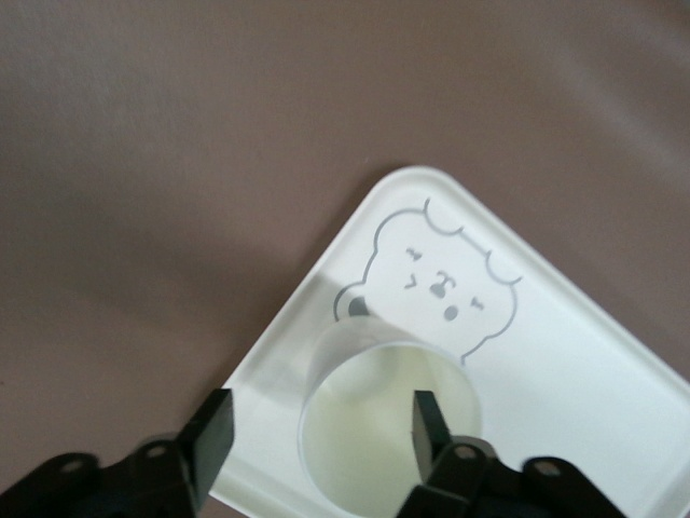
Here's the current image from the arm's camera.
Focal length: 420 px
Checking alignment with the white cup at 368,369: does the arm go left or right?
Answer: right
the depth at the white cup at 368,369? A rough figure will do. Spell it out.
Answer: two hundred forty-three millimetres
